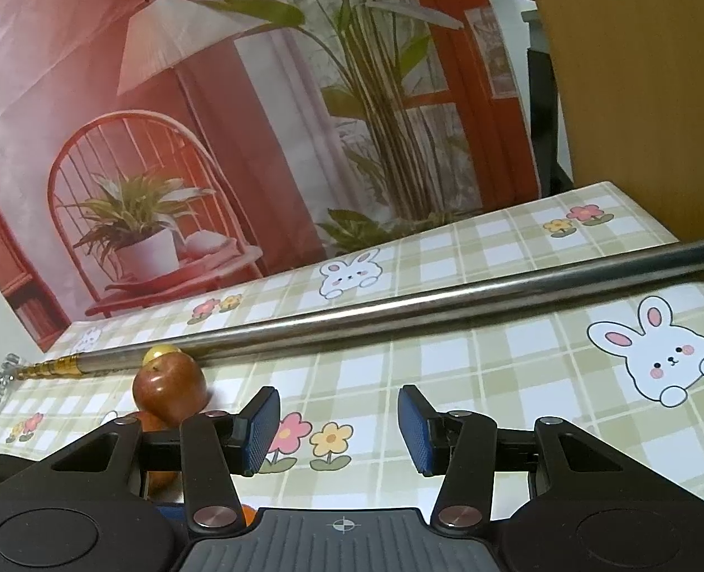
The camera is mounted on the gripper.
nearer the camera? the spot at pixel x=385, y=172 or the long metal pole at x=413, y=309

long metal pole at x=413, y=309

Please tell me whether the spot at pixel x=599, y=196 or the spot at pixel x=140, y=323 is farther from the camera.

spot at pixel x=140, y=323

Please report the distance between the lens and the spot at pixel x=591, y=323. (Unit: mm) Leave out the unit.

265

